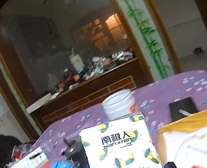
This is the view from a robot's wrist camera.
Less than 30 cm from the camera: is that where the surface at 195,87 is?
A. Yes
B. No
B. No
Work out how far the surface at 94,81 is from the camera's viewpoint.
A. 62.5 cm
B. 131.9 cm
B. 131.9 cm
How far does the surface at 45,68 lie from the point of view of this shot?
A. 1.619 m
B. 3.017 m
A. 1.619 m
